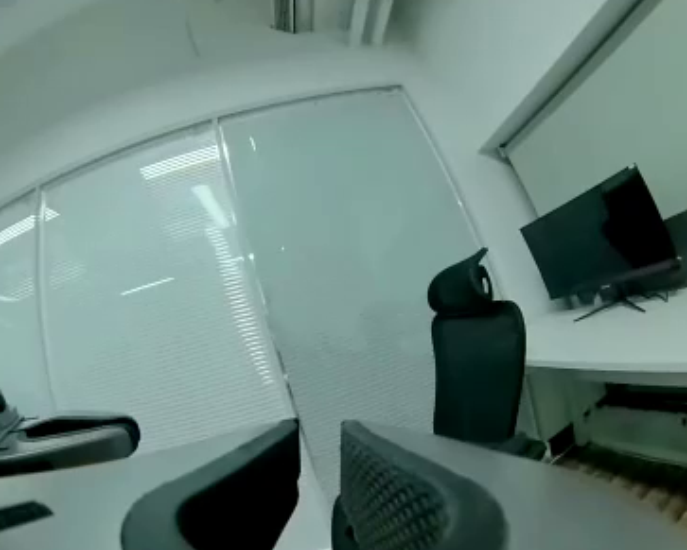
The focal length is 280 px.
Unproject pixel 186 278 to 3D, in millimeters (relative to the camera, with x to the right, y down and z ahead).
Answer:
(-754, 18, 1254)

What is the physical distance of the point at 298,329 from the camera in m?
1.293

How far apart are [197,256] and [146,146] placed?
2.668ft

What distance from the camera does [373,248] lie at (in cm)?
144.7

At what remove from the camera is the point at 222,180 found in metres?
1.401

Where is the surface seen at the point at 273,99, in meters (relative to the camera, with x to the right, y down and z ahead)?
(-0.406, -1.081, 1.554)

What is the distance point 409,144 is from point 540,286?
114.9 cm

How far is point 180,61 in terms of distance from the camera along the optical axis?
1.554 metres

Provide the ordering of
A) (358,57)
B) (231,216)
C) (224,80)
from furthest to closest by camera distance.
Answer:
(358,57)
(224,80)
(231,216)

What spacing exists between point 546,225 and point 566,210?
0.134 m

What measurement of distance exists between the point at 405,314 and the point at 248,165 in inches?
44.92

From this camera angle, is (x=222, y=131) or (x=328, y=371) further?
(x=222, y=131)

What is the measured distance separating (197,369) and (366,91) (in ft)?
6.276

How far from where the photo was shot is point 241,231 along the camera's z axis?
135.5 cm

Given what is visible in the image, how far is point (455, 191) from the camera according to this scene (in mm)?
1620

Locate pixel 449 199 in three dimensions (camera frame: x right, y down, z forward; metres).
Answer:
(0.616, -0.434, 1.600)

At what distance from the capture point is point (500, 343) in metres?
0.698

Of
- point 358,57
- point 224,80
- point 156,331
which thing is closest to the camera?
point 156,331

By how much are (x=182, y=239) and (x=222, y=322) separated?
477mm

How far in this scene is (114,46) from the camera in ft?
4.871

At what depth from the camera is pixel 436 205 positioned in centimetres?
157.4

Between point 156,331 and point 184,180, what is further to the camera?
point 184,180
